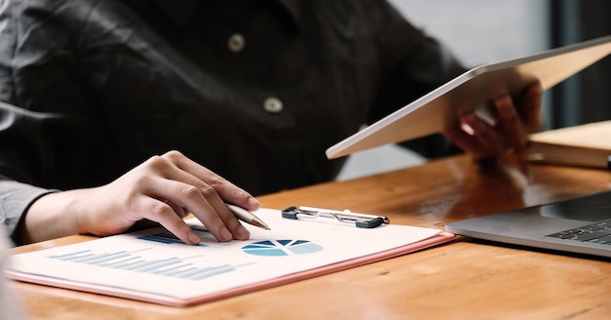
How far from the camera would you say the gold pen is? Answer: Close to 1021 mm.
